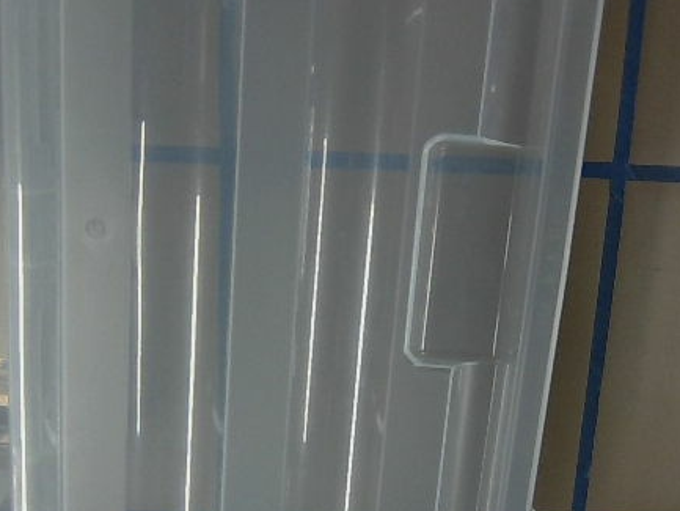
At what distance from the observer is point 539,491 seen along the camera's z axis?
1.605ft

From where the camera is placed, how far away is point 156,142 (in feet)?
1.45

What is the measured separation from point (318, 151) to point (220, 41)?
8.3 centimetres

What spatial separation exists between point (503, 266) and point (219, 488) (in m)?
0.24

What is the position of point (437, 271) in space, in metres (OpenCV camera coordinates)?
(0.062, 0.010, 0.461)

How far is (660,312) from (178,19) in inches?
13.74

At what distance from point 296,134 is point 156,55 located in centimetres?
9.1

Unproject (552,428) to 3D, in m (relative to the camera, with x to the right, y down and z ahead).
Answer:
(0.143, 0.116, 0.482)

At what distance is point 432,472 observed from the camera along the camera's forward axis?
1.583ft

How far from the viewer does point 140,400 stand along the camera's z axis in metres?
0.47

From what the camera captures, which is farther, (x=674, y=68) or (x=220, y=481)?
(x=220, y=481)

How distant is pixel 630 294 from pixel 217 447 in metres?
0.29

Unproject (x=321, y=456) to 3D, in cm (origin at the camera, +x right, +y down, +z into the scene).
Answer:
(-1.3, 13.3, 47.8)

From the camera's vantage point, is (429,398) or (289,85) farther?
(429,398)

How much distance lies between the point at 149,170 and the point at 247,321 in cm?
10.8

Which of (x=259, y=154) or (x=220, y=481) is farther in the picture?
(x=220, y=481)

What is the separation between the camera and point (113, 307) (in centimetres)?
45.5

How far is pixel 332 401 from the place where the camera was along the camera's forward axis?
47.2cm

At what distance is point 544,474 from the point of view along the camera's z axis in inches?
19.17

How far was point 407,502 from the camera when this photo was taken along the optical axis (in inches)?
19.12

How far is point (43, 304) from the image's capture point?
44.7cm
